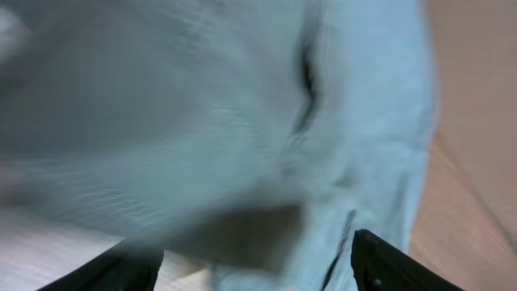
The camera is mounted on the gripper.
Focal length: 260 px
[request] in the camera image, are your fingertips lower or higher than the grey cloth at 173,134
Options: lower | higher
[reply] lower
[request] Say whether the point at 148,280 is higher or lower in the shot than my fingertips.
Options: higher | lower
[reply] lower
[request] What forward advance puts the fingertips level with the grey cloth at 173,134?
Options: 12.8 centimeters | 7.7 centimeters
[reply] 12.8 centimeters
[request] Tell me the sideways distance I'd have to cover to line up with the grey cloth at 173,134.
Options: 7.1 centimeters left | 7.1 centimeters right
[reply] 7.1 centimeters left
